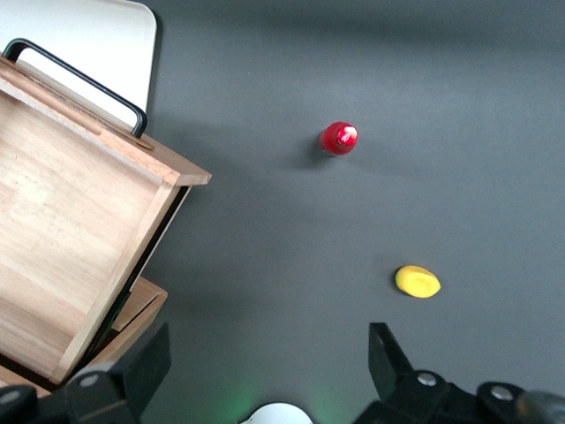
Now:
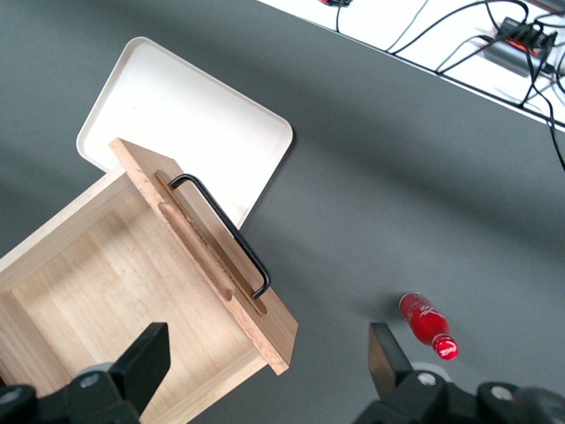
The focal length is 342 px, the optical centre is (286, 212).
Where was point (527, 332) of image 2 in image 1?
[439, 125]
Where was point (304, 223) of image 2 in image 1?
[202, 103]
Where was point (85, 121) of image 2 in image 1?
out of view
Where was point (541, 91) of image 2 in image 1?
out of view
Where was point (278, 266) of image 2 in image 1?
[195, 154]
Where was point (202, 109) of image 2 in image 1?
[55, 25]
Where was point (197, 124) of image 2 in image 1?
[57, 43]
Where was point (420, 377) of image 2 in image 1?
on the gripper
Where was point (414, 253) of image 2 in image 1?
[315, 91]
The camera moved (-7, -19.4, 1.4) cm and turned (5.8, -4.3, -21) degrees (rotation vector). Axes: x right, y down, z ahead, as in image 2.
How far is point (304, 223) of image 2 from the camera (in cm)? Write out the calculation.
Same point in image 1: (202, 103)
Lens distortion: small
Corrected for the turn = (202, 103) rotated by (-5.8, 4.3, 21) degrees = (267, 123)
Shift in y = 123 - 223 = -100 px
Pixels from centre = 123 - 212 = -89 px
Depth = (focal length × move down - pixels from centre × move ahead) / shift = (342 × (-19.4) - (-89) × 1.4) / (-100) = (-6634.8 - (-124.6)) / (-100) = -6510.2 / (-100) = 65.1 cm
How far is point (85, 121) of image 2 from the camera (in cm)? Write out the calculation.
Same point in image 1: out of view, so can't triangulate
Estimated depth ≈ 68.9 cm
